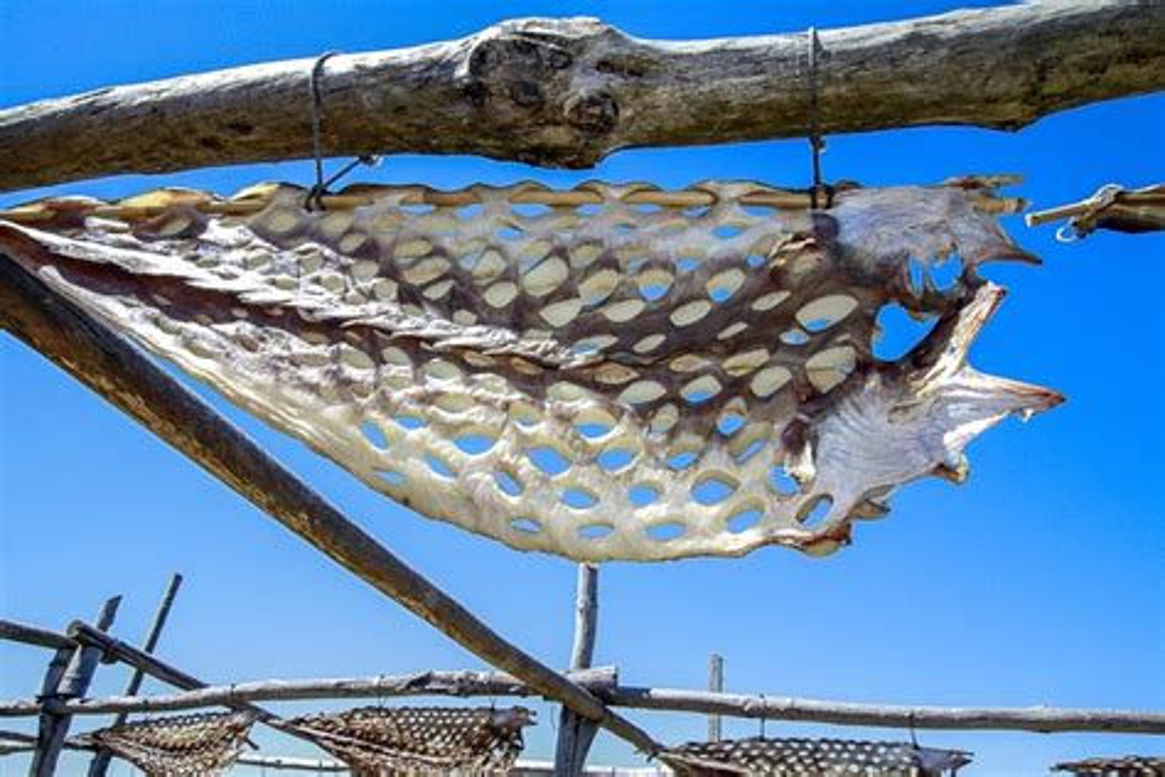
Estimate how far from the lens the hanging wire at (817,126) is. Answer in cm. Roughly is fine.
229 cm
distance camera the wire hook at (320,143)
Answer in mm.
2481 mm
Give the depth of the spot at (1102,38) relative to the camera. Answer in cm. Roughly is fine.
218 cm
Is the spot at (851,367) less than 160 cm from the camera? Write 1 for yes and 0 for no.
0
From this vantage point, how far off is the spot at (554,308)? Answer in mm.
2425 mm
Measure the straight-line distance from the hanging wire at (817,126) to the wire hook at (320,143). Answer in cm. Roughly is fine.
57 cm
